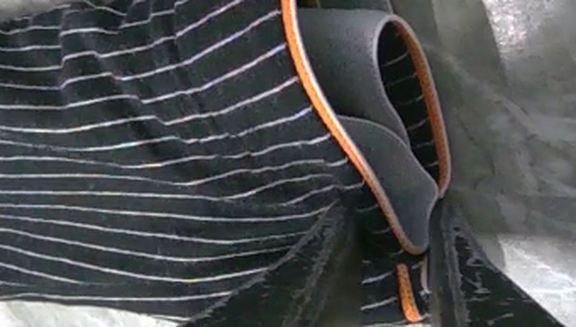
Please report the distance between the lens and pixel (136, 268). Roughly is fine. Approx. 20 centimetres
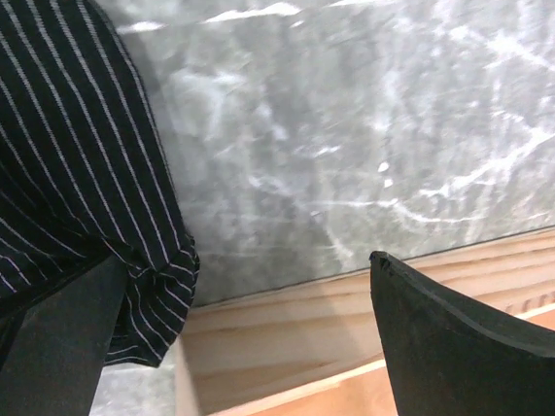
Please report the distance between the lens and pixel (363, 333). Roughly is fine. Approx. 19 centimetres
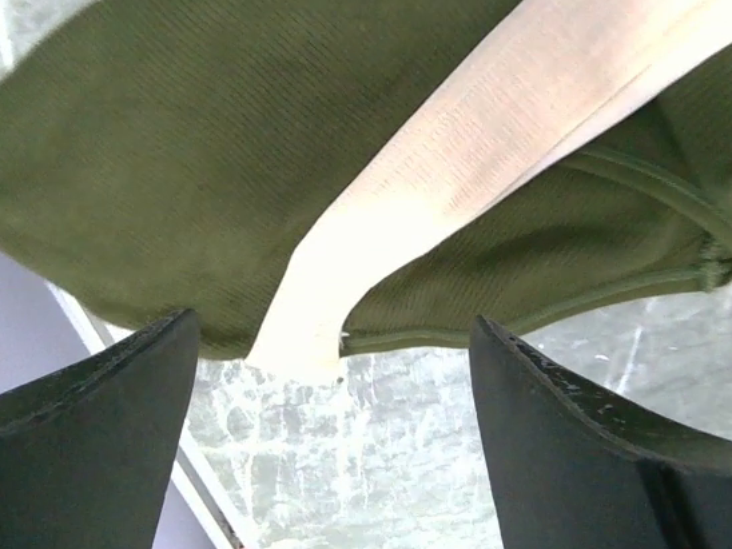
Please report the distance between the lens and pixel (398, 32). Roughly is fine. Approx. 16 centimetres
